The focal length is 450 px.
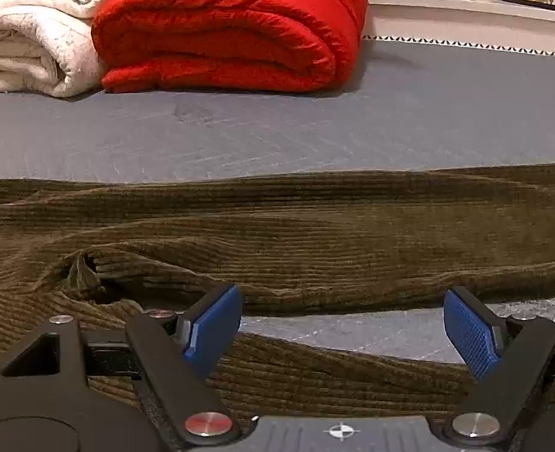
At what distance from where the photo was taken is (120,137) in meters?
0.775

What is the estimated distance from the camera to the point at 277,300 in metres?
0.375

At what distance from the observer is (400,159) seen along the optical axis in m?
0.613

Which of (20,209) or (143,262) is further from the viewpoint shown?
(20,209)

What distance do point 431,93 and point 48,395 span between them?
90.5 cm

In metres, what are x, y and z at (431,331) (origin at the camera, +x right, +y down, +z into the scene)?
(0.121, 0.087, 0.345)

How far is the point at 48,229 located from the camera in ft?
1.589

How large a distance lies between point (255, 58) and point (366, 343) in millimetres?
679

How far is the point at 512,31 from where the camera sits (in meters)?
1.093

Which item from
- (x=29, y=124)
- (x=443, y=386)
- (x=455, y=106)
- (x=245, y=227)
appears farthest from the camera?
(x=29, y=124)

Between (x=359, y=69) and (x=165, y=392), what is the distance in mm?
1044

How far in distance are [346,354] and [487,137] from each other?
507 millimetres

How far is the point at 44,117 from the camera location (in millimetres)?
930

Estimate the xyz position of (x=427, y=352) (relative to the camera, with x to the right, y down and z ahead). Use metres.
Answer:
(0.113, 0.100, 0.327)

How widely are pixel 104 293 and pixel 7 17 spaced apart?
3.342 feet

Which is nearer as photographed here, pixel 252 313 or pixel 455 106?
pixel 252 313

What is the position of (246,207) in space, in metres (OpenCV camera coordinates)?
(-0.035, -0.020, 0.503)

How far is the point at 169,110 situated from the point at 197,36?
0.163 metres

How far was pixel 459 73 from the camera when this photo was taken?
3.114 feet

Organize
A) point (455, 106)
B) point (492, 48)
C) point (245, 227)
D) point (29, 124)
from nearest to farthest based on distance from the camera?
point (245, 227) < point (455, 106) < point (29, 124) < point (492, 48)

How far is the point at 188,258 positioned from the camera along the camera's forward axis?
42.1 centimetres

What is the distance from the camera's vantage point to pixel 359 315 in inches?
14.61

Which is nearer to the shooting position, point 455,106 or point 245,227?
point 245,227
